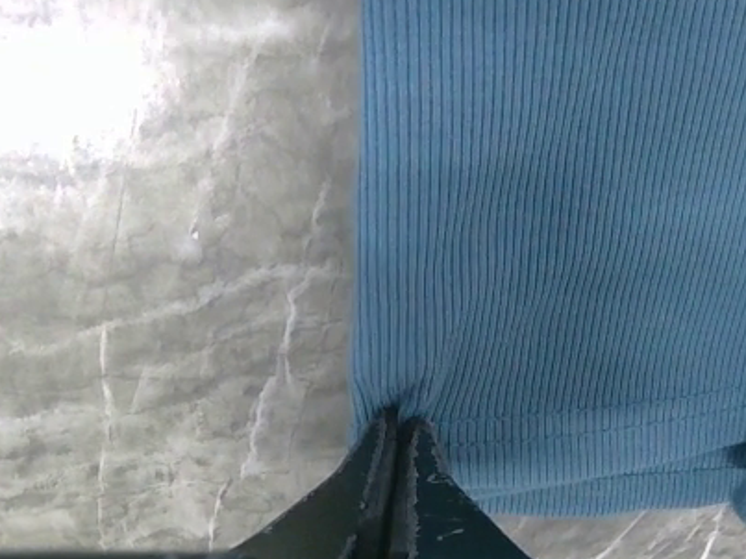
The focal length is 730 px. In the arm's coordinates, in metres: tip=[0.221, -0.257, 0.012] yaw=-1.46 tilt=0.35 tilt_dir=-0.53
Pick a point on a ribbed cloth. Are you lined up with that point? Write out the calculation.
Ribbed cloth: pixel (691, 189)
Spot straight below the gripper: (401, 425)
Gap right in the image ≈ 0.054 m
Gap up in the image ≈ 0.049 m
Image right, in the arm's axes = (cos(yaw), sin(yaw)) = (cos(-1.46), sin(-1.46)) = (0.111, -0.994)
Image up, in the arm's axes = (-sin(yaw), cos(yaw)) = (0.994, 0.111)
Move = gap right * image right + gap up * image up = 0.054 * (0.111, -0.994) + 0.049 * (0.994, 0.111) = (0.055, -0.048) m
Target = tip + move = (0.221, -0.257) + (0.055, -0.048) = (0.276, -0.305) m
Length of the move = sqrt(0.055^2 + (-0.048)^2) = 0.073 m
Lined up (within 0.02 m)? 0.073 >= 0.02, so no
